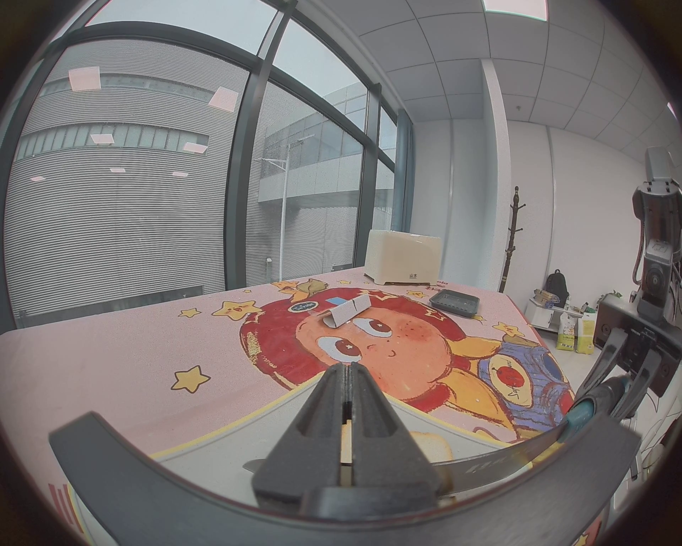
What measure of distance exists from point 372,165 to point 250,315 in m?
2.19

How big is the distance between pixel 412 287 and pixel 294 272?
1.09 m

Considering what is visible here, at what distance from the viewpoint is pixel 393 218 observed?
2463mm

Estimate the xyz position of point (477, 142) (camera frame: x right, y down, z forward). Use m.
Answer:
(1.950, -1.817, 1.915)

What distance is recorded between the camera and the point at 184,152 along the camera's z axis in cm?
69.8

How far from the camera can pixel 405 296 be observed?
0.44 metres

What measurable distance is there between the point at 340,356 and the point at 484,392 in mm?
162

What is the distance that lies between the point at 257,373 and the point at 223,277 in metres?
1.10

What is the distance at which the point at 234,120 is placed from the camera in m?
0.85

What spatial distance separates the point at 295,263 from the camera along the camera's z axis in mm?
1467

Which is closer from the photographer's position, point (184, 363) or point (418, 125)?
point (184, 363)

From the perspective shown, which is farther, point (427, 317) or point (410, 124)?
point (410, 124)

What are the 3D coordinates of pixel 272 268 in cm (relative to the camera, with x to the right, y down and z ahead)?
(-47.8, -1.8, 128.2)

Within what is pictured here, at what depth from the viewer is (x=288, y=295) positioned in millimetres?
385

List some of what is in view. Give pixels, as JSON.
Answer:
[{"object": "coat stand", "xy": [513, 231]}, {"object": "tiled ceiling", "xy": [455, 57]}]

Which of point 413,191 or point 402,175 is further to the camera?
point 413,191

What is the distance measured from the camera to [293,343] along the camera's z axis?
0.714ft

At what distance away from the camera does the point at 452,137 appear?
212.6 centimetres
